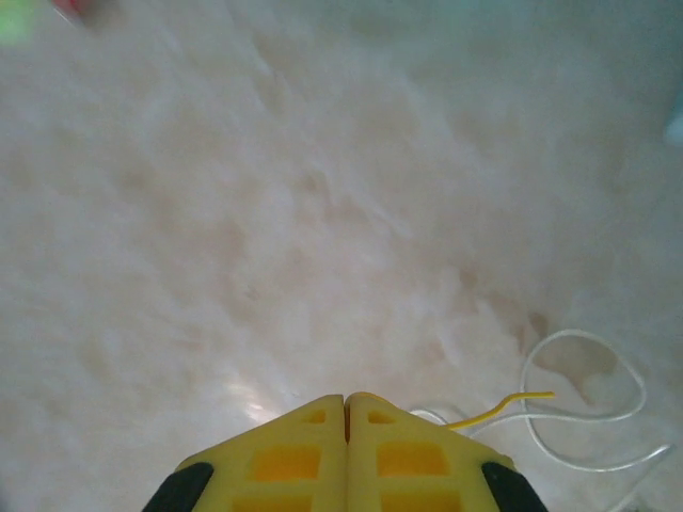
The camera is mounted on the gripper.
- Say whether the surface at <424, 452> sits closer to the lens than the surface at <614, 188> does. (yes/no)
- yes
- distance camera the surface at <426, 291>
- 20 centimeters
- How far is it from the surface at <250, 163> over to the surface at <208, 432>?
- 15 centimeters
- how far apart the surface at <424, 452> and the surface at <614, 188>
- 17 centimeters
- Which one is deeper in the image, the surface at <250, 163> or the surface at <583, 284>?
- the surface at <250, 163>
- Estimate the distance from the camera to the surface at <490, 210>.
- 20 centimeters
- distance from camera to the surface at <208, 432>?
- 22 centimeters
